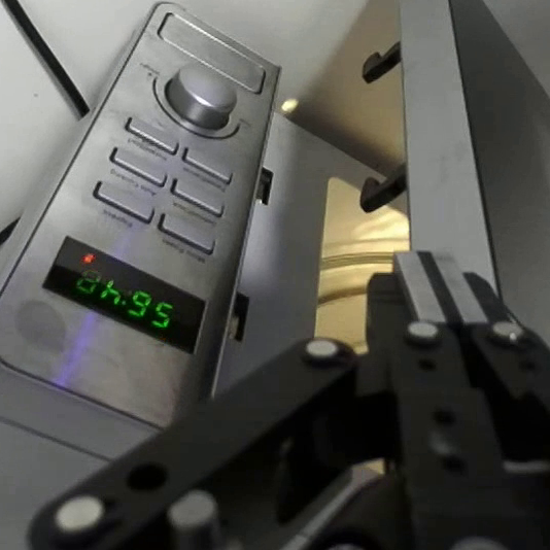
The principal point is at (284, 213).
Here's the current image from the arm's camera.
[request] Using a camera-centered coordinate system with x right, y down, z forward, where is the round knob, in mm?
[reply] (-37, -52, 316)
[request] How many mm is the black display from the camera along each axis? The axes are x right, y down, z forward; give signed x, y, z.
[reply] (-61, 24, 240)
